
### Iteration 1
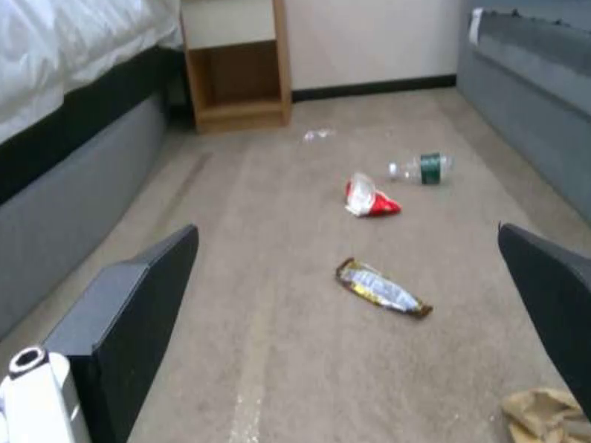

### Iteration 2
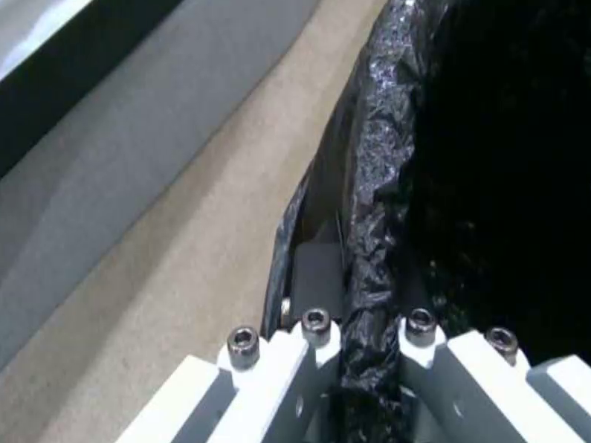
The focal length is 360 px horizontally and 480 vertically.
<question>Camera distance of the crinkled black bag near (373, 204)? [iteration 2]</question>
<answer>Roughly 10.2 centimeters.</answer>
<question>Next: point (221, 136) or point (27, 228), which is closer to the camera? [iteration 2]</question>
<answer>Point (27, 228).</answer>
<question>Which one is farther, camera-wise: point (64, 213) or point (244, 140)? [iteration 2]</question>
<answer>Point (244, 140).</answer>
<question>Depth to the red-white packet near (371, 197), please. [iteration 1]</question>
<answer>Roughly 94.8 centimeters.</answer>
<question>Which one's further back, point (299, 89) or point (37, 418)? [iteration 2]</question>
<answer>Point (299, 89).</answer>
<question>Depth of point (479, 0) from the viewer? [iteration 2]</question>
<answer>Roughly 13.7 centimeters.</answer>
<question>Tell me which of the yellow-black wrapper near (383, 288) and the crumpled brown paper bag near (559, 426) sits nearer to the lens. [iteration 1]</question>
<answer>The crumpled brown paper bag.</answer>
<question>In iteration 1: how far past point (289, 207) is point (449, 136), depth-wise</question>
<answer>Roughly 26.3 centimeters.</answer>
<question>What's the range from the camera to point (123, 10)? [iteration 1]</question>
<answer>Roughly 111.3 centimeters.</answer>
